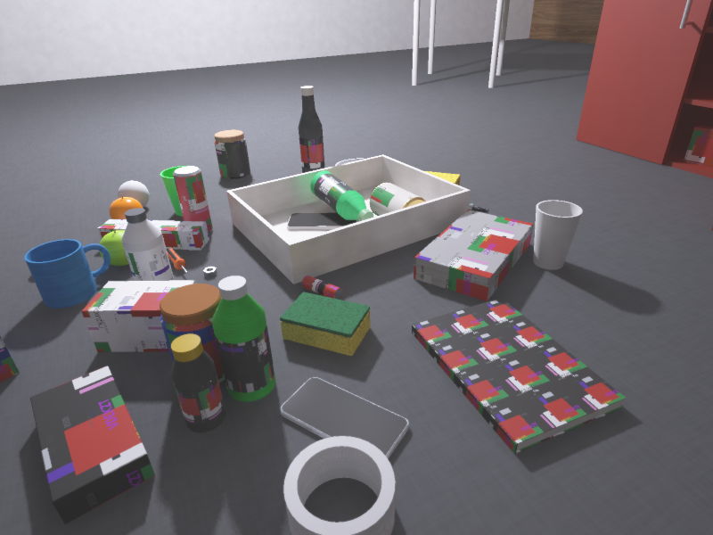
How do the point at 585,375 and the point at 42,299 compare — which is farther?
the point at 42,299

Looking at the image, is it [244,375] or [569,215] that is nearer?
[244,375]

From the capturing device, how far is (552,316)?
70.0 cm

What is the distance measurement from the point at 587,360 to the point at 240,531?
464 mm

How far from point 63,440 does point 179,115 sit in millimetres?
1747

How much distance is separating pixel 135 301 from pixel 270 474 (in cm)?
31.1

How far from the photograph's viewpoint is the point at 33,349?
2.210 ft

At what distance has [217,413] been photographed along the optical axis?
0.536m

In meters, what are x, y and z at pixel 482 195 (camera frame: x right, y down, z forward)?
(0.297, -0.169, 1.113)

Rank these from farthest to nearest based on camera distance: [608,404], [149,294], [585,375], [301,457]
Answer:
[149,294] → [585,375] → [608,404] → [301,457]

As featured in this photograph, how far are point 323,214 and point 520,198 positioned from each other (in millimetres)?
457

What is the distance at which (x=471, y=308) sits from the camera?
696mm

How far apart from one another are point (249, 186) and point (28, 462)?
2.084 ft

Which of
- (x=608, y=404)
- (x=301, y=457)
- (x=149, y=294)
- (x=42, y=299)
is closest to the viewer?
(x=301, y=457)

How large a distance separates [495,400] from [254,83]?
8.183ft

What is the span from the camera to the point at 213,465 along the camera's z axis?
0.498 metres

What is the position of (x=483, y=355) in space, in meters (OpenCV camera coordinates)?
(0.164, 0.113, 0.608)

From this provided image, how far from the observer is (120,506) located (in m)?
0.461

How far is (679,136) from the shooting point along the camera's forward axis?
1.423 meters

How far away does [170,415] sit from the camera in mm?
559

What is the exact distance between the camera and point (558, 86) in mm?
2269

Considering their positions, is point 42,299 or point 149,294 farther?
point 42,299

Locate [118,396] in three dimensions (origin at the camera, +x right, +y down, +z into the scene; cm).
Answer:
(-27.1, 14.7, 54.0)
